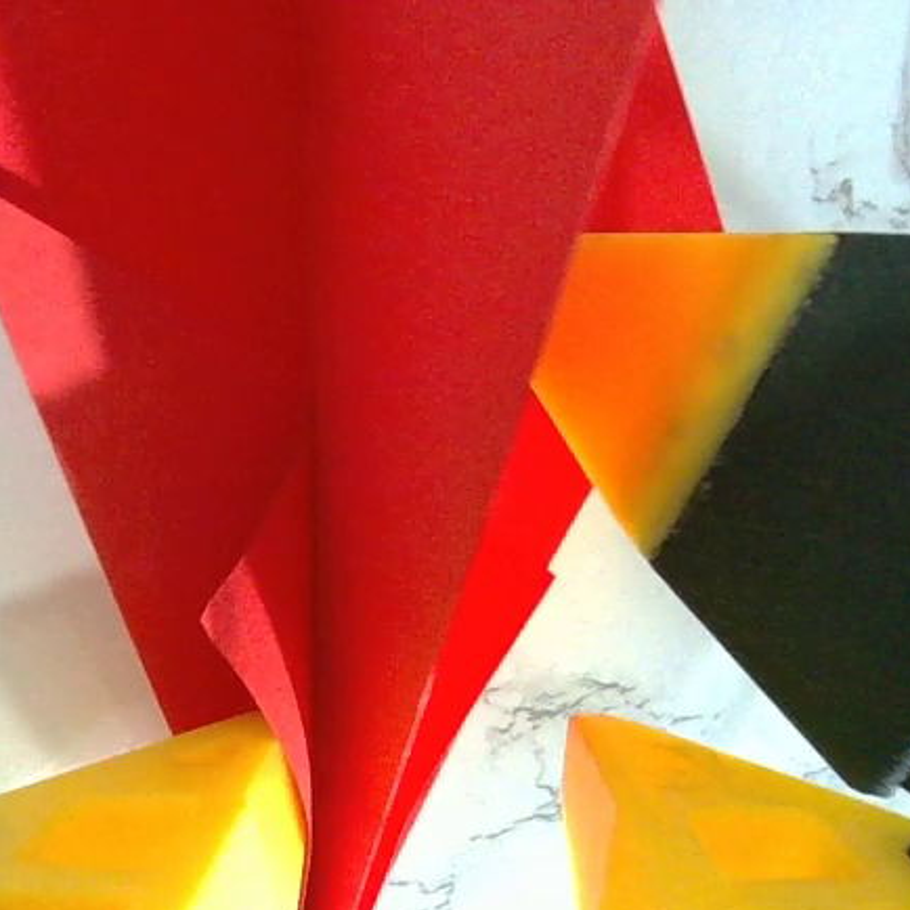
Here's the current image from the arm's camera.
Q1. Tell me the gap between the fingertips and the red paper sheet at column 271, row 229. Reply in plain English.
A1. 6.3 cm from the fingertips.

